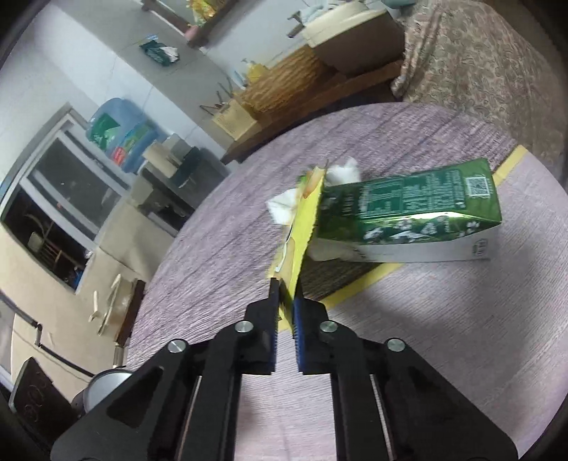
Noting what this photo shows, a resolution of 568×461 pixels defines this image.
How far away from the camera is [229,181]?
0.52 metres

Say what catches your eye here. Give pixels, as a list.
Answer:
- wrapper [305, 220]

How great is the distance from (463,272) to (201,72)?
1.21 m

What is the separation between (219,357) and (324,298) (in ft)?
0.39

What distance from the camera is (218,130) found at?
891 millimetres

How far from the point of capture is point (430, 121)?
184 millimetres

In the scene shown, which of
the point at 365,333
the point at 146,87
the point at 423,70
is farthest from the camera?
the point at 146,87

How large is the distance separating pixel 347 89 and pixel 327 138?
29.2 cm

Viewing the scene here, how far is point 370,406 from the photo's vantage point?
0.04 meters

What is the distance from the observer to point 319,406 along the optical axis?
0.11 metres

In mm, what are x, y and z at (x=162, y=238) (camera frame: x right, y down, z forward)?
(-694, 56, 1109)

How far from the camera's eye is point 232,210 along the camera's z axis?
15.36 inches

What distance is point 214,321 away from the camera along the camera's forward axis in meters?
0.24

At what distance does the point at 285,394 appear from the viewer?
13.0 cm

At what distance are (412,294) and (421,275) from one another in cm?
1.4

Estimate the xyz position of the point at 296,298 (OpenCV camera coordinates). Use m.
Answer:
(0.006, 0.033, 0.099)

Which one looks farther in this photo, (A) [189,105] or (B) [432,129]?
(A) [189,105]

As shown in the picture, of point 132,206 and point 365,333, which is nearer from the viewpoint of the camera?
point 365,333
